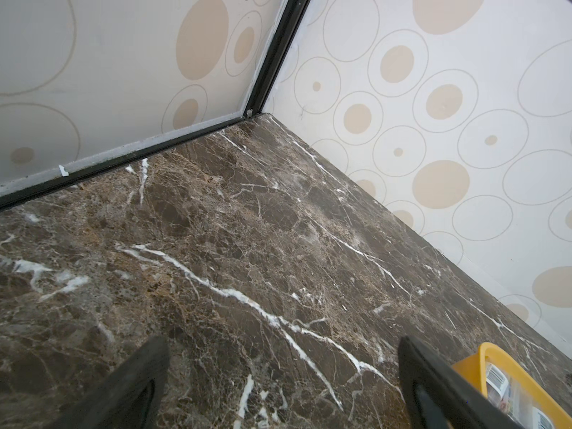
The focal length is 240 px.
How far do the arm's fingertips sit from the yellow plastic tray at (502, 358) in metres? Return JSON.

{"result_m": 0.309}

